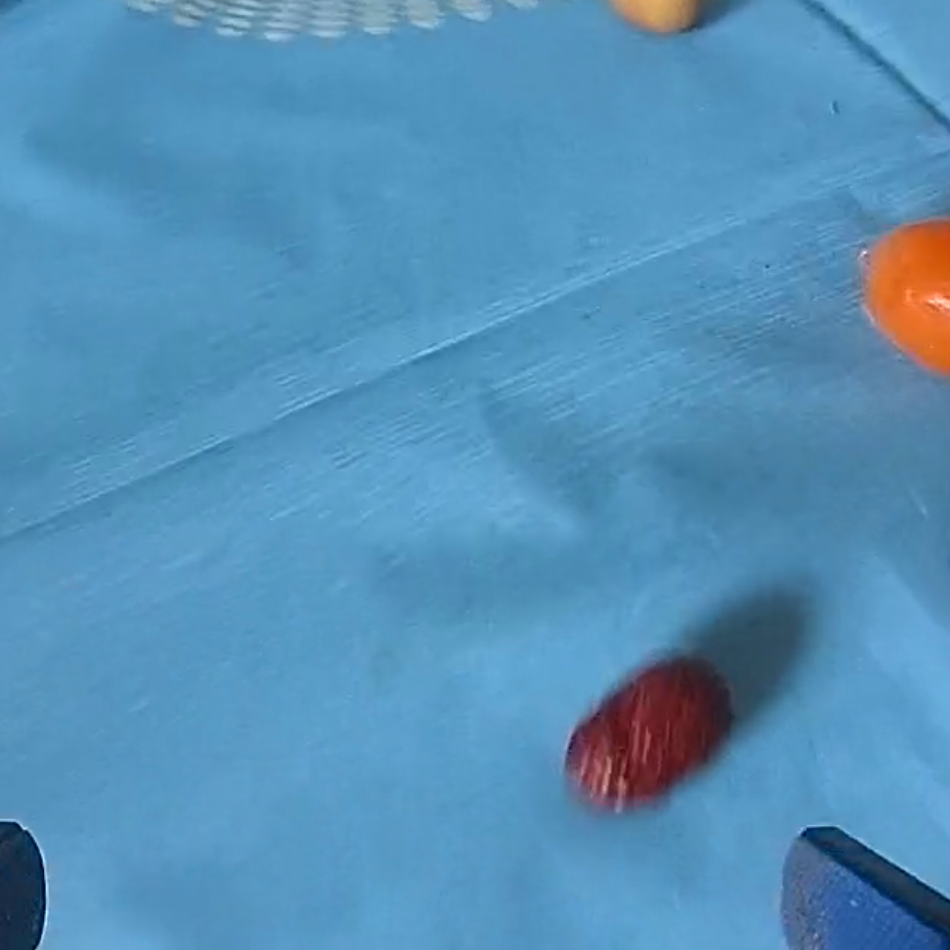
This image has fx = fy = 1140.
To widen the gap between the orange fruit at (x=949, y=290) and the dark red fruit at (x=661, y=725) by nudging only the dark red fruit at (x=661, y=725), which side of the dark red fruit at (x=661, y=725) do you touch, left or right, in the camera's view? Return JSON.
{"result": "right"}
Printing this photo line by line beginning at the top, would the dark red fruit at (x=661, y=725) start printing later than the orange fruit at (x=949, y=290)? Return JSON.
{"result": "yes"}
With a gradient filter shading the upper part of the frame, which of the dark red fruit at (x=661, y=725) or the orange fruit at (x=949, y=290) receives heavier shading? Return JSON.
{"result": "the orange fruit"}
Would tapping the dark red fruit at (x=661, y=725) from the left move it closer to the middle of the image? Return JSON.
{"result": "no"}
